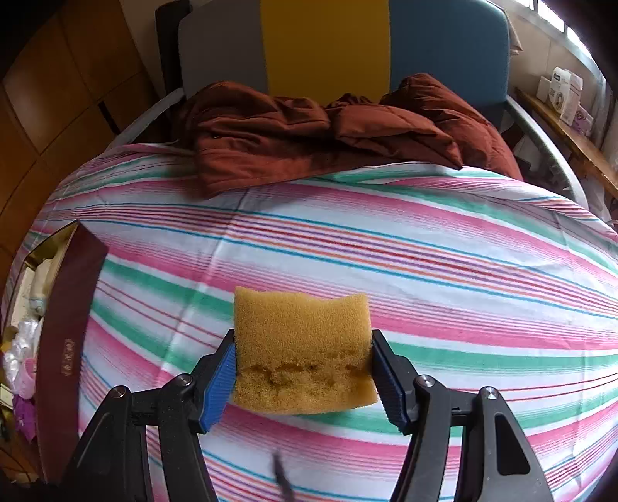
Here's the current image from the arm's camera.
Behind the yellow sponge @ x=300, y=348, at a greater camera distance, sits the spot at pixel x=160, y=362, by 4 centimeters.
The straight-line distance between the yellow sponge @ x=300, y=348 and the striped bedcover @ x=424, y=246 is 12 centimeters.
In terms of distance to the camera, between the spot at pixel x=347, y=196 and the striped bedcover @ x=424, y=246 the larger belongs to the spot at pixel x=347, y=196.
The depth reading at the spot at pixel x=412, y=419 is 6 centimeters.
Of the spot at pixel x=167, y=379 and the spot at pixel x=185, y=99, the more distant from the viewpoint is the spot at pixel x=185, y=99.
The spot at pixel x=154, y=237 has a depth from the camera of 20 centimeters.
